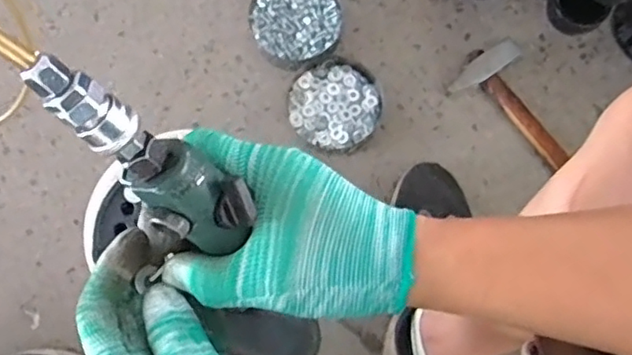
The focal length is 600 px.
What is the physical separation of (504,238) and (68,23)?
762mm

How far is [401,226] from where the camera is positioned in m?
0.31

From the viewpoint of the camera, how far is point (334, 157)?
2.701ft

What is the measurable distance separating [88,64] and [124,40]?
0.06 meters

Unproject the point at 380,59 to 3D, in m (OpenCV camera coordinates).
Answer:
(0.092, -0.171, 0.842)

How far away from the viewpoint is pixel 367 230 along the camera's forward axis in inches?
11.79

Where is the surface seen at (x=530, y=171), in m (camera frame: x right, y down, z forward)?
(0.291, -0.010, 0.810)

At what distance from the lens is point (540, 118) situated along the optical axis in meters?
0.82

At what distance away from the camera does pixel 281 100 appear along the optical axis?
32.58 inches

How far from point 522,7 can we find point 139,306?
0.74m

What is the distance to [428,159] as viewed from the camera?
815 mm

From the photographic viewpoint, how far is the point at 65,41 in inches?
33.55

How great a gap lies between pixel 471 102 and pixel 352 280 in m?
0.59

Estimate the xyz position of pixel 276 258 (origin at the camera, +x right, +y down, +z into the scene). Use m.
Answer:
(-0.019, 0.039, 0.295)

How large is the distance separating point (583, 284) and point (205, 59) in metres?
0.66

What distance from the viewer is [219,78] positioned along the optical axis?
2.754ft

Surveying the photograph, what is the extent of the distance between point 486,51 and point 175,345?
672mm

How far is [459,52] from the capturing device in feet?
2.76
